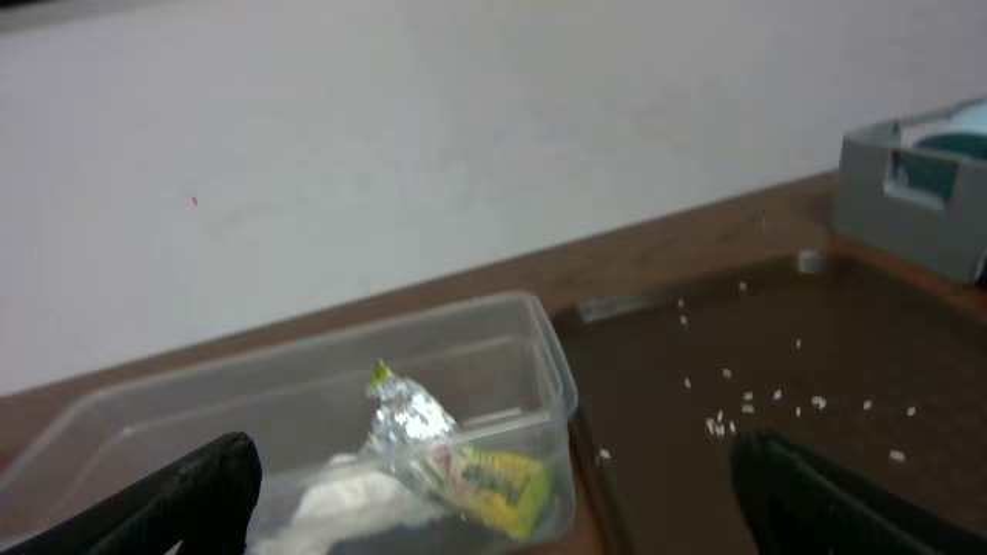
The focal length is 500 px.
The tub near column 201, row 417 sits 0.35 metres from the gripper's fingertips.
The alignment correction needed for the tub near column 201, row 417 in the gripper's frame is 0.22 metres to the left and 0.18 metres down.
